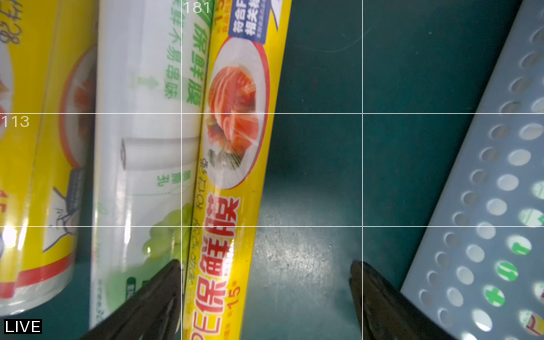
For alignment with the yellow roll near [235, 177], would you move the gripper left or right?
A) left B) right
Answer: A)
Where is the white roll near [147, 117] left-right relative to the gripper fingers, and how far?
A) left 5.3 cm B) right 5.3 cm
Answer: A)
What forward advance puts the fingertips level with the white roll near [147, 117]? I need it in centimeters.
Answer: 2.0 cm
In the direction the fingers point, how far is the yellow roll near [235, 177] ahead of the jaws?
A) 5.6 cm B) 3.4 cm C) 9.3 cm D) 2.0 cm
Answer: D)
